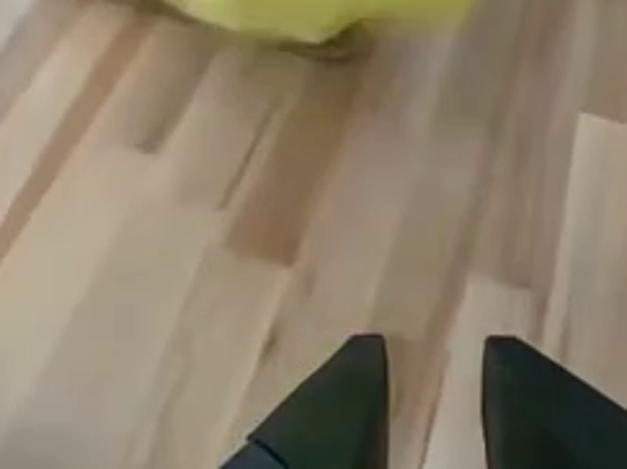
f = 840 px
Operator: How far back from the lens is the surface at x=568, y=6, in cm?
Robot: Close to 57.5 centimeters.
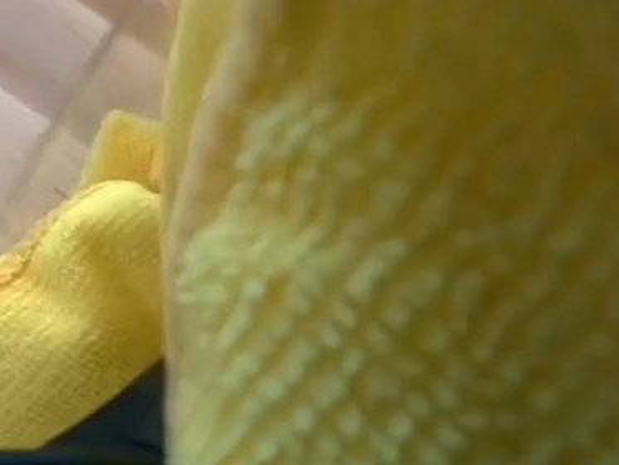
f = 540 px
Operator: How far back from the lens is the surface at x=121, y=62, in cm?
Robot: Close to 20.0 centimeters.
